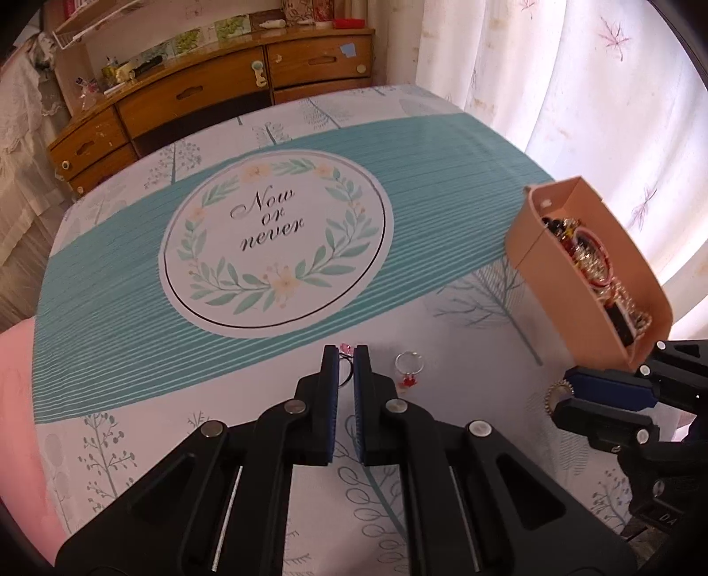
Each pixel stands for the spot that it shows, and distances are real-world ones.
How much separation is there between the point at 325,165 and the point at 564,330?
0.831ft

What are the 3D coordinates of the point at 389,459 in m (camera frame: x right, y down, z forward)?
(0.013, 0.054, 0.068)

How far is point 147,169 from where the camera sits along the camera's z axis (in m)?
0.277

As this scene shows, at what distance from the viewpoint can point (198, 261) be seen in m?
0.192

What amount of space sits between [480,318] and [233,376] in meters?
0.161

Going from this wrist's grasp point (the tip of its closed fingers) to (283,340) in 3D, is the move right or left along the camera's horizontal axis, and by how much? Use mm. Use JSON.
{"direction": "left", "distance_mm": 38}

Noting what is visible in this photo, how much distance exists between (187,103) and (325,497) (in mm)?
942

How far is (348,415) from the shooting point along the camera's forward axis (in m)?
0.135

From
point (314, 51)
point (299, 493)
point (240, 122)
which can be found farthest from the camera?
point (314, 51)

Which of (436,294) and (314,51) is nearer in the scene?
(436,294)

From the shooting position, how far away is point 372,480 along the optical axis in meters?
0.115

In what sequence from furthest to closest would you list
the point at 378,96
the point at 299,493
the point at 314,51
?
the point at 314,51 > the point at 378,96 > the point at 299,493

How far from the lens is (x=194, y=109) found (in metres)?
0.622

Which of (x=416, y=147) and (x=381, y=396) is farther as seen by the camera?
(x=416, y=147)

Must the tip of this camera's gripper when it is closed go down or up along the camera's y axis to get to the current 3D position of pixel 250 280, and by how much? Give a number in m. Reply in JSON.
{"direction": "up", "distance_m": 0.034}

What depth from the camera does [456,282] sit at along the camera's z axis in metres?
0.179

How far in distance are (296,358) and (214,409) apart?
0.200 ft

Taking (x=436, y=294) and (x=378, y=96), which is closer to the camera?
(x=436, y=294)

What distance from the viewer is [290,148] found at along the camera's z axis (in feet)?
0.885

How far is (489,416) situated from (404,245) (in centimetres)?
13.2

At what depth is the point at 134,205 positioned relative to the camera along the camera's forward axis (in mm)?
237

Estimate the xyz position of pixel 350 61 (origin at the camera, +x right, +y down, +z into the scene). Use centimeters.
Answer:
(1.2, -69.6, 66.8)

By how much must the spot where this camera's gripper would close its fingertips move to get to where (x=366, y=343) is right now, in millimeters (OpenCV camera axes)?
(12, 3, 27)

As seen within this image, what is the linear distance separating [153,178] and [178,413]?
28.3cm

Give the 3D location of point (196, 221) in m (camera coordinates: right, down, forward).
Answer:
(-0.135, -0.052, 0.215)

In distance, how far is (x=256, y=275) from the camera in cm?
18.4

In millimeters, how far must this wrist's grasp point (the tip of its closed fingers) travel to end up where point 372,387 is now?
40
